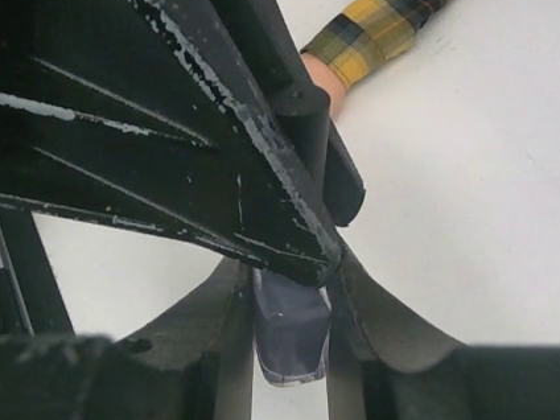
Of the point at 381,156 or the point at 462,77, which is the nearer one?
the point at 381,156

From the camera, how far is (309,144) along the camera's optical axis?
0.100 m

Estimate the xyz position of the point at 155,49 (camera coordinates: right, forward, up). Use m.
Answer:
(-0.020, 0.082, 0.026)

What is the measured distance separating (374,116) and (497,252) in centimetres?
18.4

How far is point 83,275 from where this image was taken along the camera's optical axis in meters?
0.477

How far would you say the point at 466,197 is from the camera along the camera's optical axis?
1.572 feet

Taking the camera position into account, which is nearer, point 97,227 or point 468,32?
point 97,227

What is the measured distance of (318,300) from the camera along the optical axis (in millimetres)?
113

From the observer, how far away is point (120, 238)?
49.2 centimetres

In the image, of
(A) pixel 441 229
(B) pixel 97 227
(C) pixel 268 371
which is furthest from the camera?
(B) pixel 97 227

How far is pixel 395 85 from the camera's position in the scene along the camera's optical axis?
55.1cm

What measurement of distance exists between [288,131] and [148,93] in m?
0.026

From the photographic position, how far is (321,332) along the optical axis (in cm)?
11.5

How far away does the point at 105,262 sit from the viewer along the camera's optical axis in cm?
48.1

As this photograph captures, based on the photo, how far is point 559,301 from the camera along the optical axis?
16.75 inches

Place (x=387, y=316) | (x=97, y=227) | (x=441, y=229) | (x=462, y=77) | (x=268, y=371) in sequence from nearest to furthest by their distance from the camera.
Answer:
1. (x=387, y=316)
2. (x=268, y=371)
3. (x=441, y=229)
4. (x=97, y=227)
5. (x=462, y=77)

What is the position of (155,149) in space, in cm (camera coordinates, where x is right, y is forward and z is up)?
(-2.3, 9.7, 1.1)

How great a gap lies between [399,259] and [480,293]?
7.3 centimetres

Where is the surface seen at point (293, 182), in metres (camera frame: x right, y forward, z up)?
(0.003, 0.093, 0.005)

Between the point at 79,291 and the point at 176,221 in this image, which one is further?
the point at 79,291

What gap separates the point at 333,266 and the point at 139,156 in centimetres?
4.6

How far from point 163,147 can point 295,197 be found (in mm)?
26
